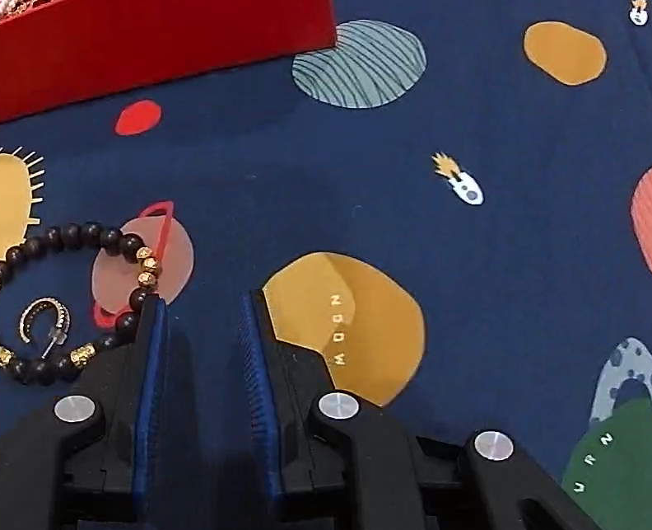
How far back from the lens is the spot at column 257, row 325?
Approximately 4.2 inches.

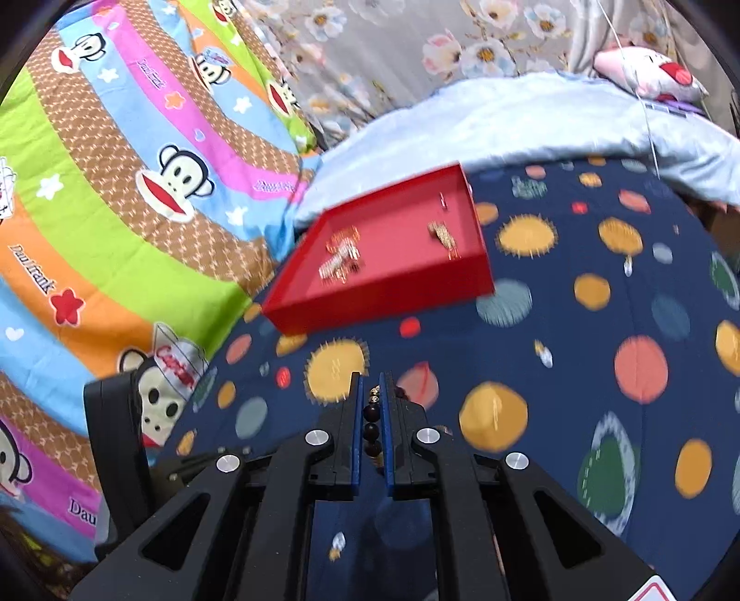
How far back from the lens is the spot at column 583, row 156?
Approximately 12.3 inches.

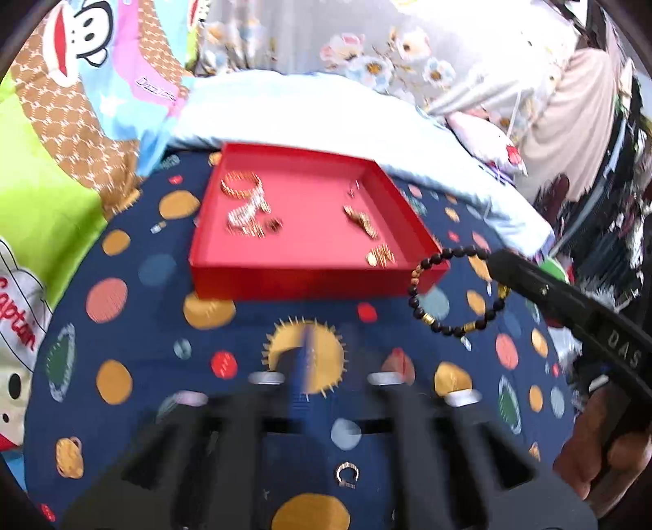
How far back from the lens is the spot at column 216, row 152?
Approximately 14.9 inches.

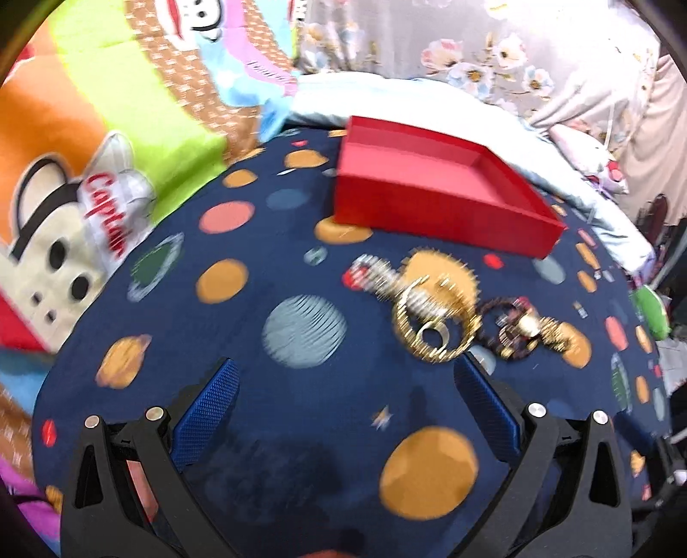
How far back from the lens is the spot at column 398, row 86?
Approximately 32.5 inches.

